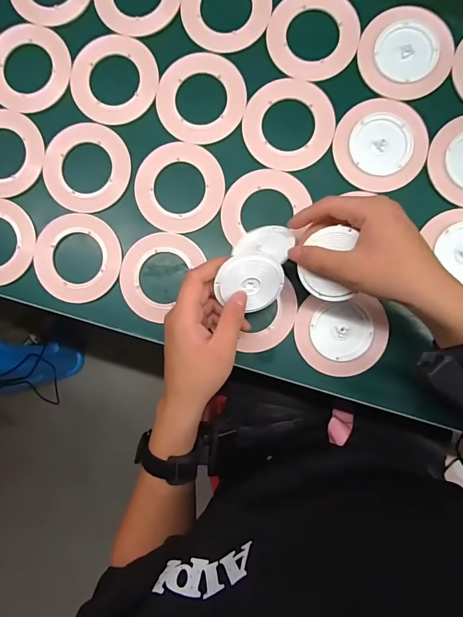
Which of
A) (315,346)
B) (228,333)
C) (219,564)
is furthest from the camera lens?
(315,346)

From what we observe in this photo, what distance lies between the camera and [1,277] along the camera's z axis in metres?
0.445

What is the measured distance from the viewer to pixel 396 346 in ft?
1.354

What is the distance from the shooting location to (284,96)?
439 millimetres

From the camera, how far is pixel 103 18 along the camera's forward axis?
45.3 centimetres

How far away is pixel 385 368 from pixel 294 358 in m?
0.100

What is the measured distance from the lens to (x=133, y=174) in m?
0.443

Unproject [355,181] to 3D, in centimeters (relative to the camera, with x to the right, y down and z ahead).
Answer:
(13.8, -14.0, 43.2)

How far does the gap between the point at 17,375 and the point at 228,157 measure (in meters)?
0.751

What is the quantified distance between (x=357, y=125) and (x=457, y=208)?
0.143 metres

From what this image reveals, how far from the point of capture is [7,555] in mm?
1211

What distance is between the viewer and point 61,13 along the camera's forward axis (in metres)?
0.457

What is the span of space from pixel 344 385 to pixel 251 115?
1.056 ft

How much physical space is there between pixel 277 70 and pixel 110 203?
24.2 cm

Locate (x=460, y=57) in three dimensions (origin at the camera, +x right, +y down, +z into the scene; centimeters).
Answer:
(25.0, -27.3, 43.3)

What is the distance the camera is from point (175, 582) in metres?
0.256

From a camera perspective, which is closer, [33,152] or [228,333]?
[228,333]

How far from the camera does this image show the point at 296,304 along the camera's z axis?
0.425m

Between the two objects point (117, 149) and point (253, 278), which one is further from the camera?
point (117, 149)

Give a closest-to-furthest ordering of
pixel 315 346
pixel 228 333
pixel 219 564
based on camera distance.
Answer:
pixel 219 564 < pixel 228 333 < pixel 315 346

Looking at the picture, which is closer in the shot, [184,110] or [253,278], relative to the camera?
[253,278]

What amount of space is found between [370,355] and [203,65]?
37.9cm

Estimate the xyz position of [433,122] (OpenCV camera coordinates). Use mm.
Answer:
(222, -202, 430)
